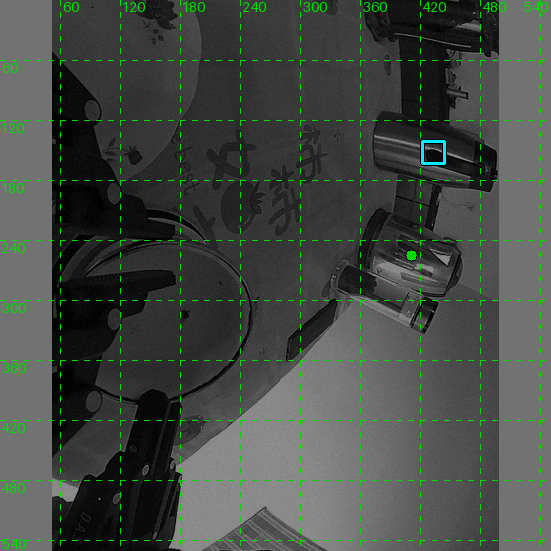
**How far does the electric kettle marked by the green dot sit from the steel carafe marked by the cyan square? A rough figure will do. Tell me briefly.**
roughly 0.24 m

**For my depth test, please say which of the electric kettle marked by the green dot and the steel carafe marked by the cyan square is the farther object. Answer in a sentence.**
The electric kettle is the more distant one.

